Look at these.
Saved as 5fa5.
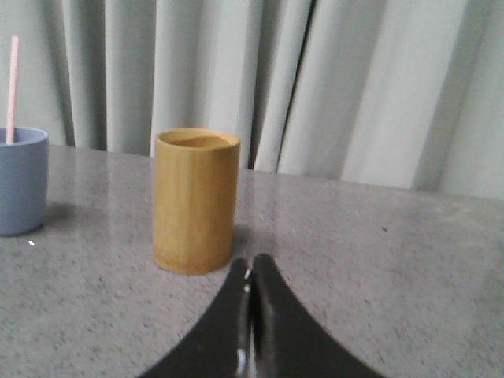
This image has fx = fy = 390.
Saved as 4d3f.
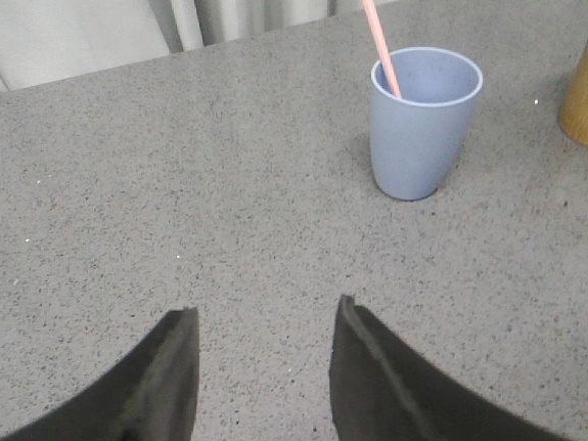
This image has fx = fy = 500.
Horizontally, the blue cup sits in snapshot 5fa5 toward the left.
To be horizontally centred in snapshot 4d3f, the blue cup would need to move left.
